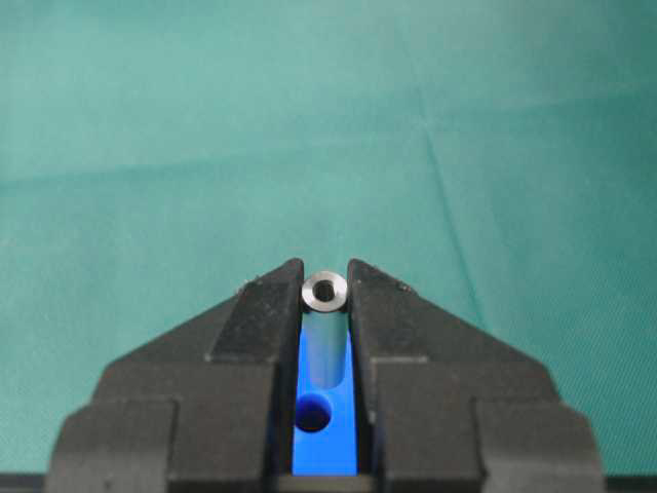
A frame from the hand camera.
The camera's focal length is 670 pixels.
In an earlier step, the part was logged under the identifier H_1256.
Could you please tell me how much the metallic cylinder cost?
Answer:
I can't tell its price from the photo.
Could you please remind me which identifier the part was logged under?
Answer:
The part was logged under H_1256.
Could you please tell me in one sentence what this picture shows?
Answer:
A dark gripper holds a small metallic cylinder with a hole in its end, above a blue block and a green cloth.
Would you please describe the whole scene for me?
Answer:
Two dark gripper fingers reach in from the bottom of the view and meet around a shiny metal cylinder. Below it is a bright blue piece with a dark round hole. A green cloth with visible crease lines fills the background.
From where this photo was taken, how far away is the point at x=88, y=23? No need to be exact.
Answer:
0.39 meters
Tell me which of the shaft seen at x=327, y=292 and the point at x=347, y=404 sits nearer to the lens.
Answer:
the shaft seen at x=327, y=292
Give me the depth of the point at x=561, y=361. No need to be exact.
Answer:
0.28 meters
What's the z-distance of the point at x=464, y=44 from the camera? No need to be exact.
Answer:
0.38 meters
